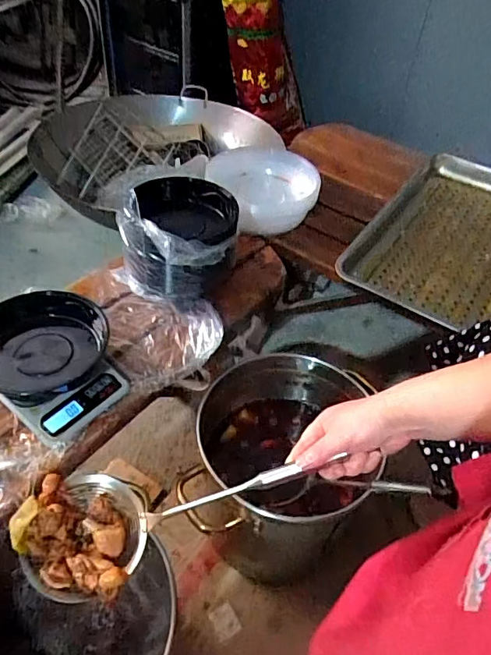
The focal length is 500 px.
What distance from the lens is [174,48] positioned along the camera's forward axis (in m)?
2.158

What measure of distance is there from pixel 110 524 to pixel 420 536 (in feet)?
1.189

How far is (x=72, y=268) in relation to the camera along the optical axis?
5.693 ft

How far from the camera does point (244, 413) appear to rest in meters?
1.016

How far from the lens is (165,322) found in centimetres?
90.8

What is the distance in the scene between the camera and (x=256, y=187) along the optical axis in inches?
48.19

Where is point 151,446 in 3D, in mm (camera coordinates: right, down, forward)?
(-223, 282, 1180)

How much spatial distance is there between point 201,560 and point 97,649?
0.314 metres

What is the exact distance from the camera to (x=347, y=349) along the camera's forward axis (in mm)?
1478

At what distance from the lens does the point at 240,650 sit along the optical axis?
2.974 feet

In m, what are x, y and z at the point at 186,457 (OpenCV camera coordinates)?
(-0.139, 0.307, 1.176)

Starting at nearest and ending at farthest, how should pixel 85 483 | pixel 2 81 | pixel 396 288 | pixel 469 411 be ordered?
pixel 469 411 < pixel 85 483 < pixel 396 288 < pixel 2 81

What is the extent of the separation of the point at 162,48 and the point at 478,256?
5.548 feet

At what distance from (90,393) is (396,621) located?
516 mm

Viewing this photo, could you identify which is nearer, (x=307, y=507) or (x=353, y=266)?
(x=307, y=507)

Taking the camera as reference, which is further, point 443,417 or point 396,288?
point 396,288

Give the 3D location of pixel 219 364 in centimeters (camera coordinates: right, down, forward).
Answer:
(-5.6, 7.9, 105.9)

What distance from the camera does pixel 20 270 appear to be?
5.285 ft

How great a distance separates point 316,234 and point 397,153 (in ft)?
1.465

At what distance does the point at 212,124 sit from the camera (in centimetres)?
186.5

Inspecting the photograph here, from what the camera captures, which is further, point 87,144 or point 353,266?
point 87,144

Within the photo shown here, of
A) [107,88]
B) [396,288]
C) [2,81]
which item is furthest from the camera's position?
[107,88]

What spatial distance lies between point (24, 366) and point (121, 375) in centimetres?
14.5
